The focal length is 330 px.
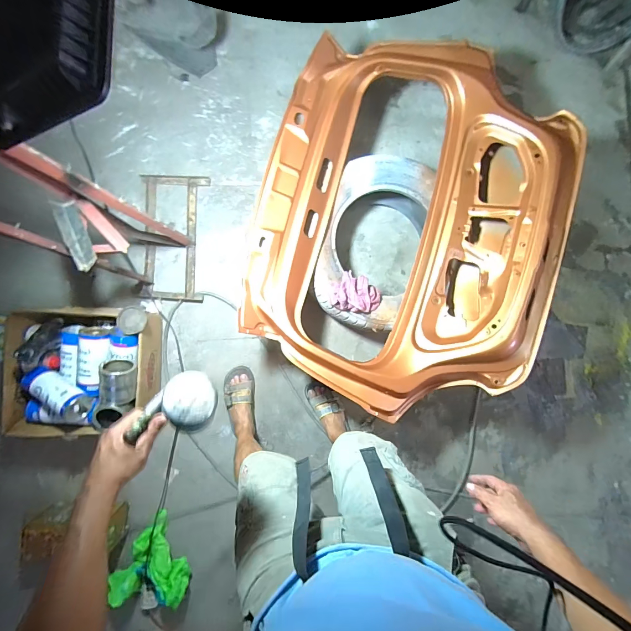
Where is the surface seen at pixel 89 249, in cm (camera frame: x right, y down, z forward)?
(-56.7, -16.6, 81.8)

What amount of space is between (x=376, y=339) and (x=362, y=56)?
943 mm

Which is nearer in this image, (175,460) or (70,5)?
(70,5)

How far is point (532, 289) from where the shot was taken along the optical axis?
3.098ft

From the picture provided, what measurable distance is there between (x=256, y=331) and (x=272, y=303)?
0.10 metres

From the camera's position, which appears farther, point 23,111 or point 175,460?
point 175,460

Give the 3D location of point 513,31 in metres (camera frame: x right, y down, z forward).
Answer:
(0.904, -1.296, 1.489)

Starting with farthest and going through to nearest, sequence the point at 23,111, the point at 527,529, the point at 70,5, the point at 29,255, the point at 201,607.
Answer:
the point at 201,607
the point at 29,255
the point at 527,529
the point at 23,111
the point at 70,5

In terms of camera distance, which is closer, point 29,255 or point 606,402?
point 29,255

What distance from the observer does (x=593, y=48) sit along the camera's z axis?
1.43 m

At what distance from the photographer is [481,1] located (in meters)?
1.33

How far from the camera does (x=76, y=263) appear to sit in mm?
778

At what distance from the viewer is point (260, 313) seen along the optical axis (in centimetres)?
99.1

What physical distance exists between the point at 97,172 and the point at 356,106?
97.4cm

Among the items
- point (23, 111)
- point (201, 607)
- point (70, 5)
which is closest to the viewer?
point (70, 5)

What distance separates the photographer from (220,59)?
126.5cm

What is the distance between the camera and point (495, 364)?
966mm

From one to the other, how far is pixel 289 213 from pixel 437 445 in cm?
108.7

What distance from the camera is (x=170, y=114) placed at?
1247mm

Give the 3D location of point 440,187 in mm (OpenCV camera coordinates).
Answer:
(420, -429, 1096)

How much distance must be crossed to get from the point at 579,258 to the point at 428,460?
1.05 m

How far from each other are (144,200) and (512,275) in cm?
129.6

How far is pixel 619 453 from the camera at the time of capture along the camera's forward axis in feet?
4.61
